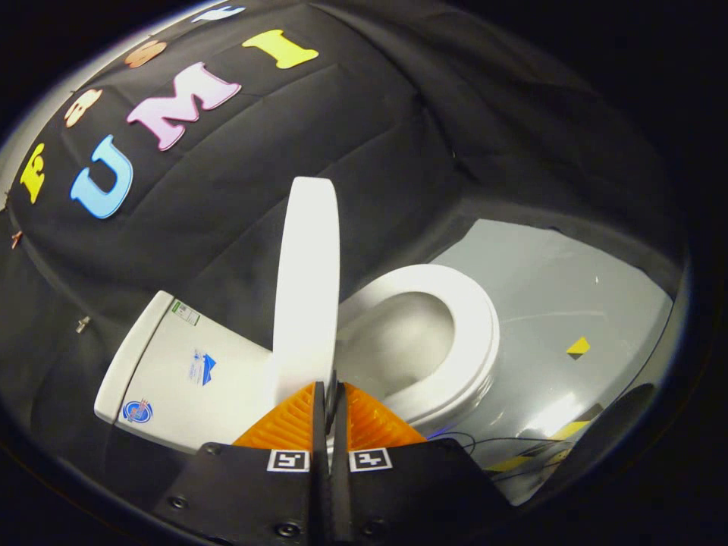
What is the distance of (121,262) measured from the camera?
0.604 meters

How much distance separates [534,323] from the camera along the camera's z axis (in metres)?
0.481

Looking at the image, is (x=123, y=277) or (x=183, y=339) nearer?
(x=183, y=339)

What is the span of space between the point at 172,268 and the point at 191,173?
0.395 m

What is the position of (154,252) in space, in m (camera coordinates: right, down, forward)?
(-0.733, -0.094, 0.649)

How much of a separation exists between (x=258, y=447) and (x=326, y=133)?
0.845 m

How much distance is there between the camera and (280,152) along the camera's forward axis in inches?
25.79

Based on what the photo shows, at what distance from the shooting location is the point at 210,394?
304 mm

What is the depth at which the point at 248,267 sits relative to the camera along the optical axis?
0.803m

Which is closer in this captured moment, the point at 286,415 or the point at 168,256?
the point at 286,415

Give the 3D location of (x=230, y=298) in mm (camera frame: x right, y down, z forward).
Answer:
(-500, 107, 834)

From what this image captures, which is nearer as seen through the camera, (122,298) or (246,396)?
(246,396)

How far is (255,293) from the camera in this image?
0.861 meters

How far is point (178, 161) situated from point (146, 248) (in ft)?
1.221

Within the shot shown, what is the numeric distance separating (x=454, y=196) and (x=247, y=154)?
78.1cm

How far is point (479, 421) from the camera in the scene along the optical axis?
1.277 ft

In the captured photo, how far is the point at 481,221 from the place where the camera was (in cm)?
88.8

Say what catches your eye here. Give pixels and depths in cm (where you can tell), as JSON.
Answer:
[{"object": "open bowl", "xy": [400, 341]}, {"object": "toilet lid", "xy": [307, 280]}, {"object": "seat", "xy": [468, 334]}, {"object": "tank", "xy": [180, 371], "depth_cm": 28.9}, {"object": "black cloth wall", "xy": [369, 136], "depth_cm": 71.3}, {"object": "yellow marker", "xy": [578, 346]}]
